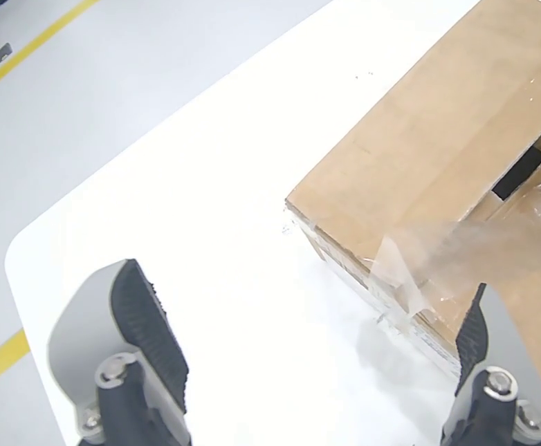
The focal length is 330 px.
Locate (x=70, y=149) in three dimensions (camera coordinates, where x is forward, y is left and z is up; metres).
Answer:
(1.582, 0.871, 0.315)

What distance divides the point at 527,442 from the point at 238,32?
1764 millimetres

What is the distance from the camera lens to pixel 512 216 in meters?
0.217

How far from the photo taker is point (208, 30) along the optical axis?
1.633 metres

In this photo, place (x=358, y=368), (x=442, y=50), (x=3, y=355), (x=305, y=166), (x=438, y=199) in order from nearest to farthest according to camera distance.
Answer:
(x=438, y=199), (x=442, y=50), (x=358, y=368), (x=305, y=166), (x=3, y=355)

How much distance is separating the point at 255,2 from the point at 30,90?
1189 millimetres

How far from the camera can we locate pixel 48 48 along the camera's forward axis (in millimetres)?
1918

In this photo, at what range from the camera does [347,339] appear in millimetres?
368

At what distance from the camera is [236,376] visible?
0.389m

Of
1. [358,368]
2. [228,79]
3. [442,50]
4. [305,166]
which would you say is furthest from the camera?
[228,79]

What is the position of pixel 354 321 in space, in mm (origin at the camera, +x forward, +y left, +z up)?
(373, -99, -116)

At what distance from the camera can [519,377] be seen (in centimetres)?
7.6

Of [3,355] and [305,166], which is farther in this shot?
[3,355]

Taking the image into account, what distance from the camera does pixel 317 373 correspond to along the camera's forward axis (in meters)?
0.363

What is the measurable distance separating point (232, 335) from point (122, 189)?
0.302 meters

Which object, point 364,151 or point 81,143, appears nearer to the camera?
point 364,151

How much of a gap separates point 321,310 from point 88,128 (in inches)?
61.67

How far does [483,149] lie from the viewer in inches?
9.41

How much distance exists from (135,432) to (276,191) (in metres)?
0.413

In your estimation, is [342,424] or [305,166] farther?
[305,166]

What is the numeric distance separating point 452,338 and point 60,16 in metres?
2.507

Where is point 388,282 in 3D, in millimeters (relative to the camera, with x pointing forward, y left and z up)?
(211, -79, -39)

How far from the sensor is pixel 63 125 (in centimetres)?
165.2
